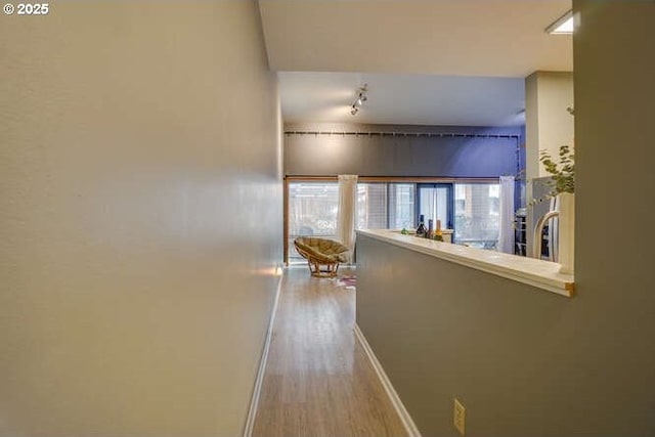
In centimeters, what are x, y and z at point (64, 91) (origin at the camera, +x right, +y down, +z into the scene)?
(-33, -16, 40)

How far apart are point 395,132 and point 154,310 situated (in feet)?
23.8

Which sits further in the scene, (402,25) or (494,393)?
(402,25)

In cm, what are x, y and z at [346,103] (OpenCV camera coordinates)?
(35, -209, 584)

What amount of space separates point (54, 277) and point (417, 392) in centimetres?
178

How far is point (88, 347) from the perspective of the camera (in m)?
0.45

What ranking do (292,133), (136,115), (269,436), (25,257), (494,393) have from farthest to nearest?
(292,133), (269,436), (494,393), (136,115), (25,257)

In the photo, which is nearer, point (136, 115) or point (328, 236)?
point (136, 115)

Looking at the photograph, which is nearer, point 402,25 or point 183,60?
point 183,60

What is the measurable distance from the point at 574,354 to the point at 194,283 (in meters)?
0.99

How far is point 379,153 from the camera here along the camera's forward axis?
7.23 meters

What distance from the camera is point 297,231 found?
723cm

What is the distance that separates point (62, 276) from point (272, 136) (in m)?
3.56

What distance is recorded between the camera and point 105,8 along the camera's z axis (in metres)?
0.48

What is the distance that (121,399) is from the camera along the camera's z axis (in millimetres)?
517

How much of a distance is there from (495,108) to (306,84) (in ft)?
12.6

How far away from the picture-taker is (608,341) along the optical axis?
0.69m

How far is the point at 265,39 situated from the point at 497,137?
656cm

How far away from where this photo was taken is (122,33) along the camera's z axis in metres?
0.52

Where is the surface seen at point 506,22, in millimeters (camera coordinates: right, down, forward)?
(1438, -1583, 2576)

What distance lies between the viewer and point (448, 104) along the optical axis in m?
5.98

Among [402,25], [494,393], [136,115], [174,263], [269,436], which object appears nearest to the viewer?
[136,115]

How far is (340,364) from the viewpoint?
2.53 m
